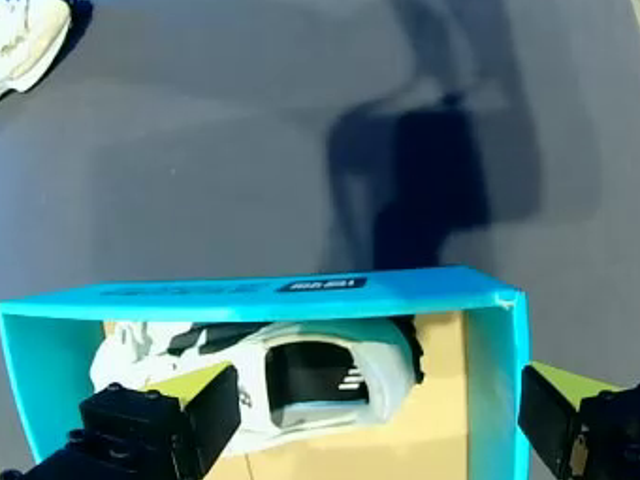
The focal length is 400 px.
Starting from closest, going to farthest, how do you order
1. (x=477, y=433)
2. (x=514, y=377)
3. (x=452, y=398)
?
(x=514, y=377), (x=477, y=433), (x=452, y=398)

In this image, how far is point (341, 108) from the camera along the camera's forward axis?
33.2 centimetres

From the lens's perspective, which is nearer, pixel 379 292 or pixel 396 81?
pixel 379 292

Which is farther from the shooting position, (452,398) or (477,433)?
(452,398)

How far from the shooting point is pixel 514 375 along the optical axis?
17.9cm

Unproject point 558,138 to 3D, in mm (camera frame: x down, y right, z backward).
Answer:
(-90, 209, -299)

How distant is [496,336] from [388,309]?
78 millimetres

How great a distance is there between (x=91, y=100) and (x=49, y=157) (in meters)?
0.09

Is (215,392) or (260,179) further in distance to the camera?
(260,179)

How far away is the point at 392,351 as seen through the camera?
0.745 feet

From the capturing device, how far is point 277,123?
1.121 ft

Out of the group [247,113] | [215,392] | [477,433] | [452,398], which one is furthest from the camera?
[247,113]

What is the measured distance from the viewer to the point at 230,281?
342 mm

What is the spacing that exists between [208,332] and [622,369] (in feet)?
1.23

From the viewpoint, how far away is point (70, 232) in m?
0.39

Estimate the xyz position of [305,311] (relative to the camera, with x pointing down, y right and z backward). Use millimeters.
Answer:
(35, -7, -196)

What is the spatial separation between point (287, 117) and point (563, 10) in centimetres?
29.7

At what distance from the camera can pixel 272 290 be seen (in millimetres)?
258

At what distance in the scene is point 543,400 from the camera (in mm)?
84

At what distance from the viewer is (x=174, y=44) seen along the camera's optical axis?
0.36 m

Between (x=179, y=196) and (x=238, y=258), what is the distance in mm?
83

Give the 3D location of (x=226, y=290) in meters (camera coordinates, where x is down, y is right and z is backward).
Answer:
(0.037, -0.068, -0.282)

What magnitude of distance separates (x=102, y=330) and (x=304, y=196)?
25.9cm
